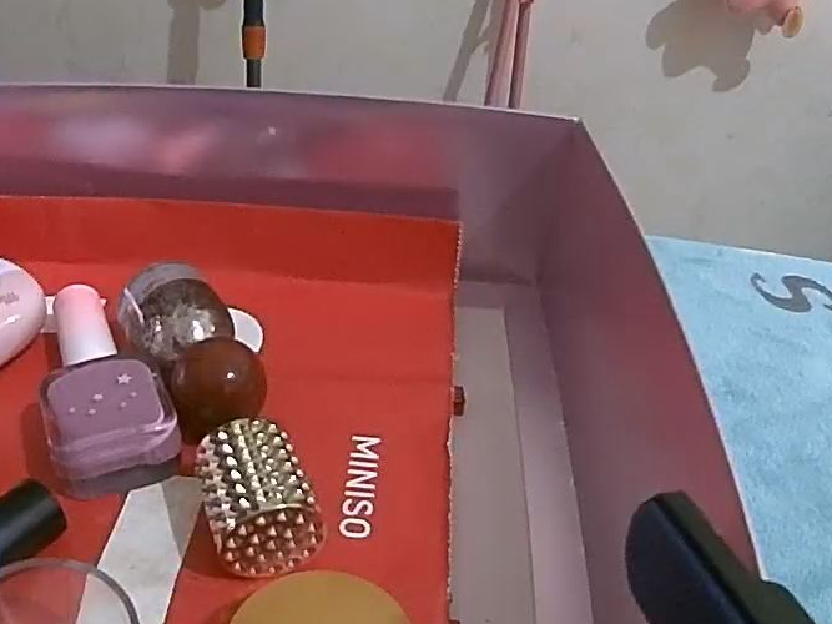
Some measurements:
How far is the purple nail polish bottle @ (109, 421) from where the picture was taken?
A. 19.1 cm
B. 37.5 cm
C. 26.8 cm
A. 19.1 cm
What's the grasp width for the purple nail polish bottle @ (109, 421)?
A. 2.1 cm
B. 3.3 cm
B. 3.3 cm
